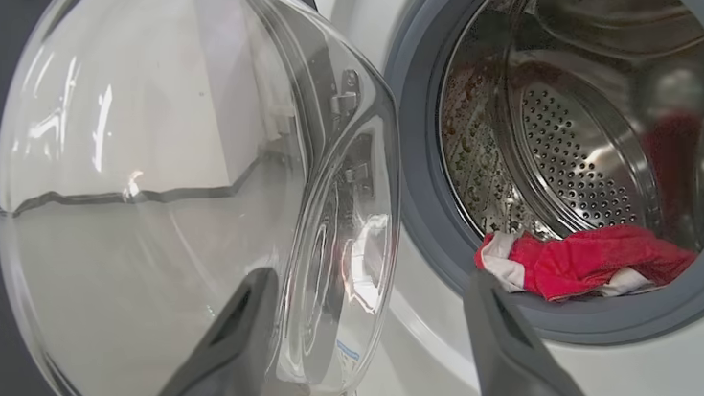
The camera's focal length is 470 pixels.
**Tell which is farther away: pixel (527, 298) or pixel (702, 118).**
pixel (702, 118)

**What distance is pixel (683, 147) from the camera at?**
~23.1 inches

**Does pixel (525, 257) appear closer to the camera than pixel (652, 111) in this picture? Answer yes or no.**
yes

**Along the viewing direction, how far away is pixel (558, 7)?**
~24.1 inches

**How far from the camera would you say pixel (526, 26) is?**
~25.3 inches

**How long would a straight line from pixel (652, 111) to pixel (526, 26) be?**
~7.9 inches

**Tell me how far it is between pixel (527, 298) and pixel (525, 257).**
~1.7 inches

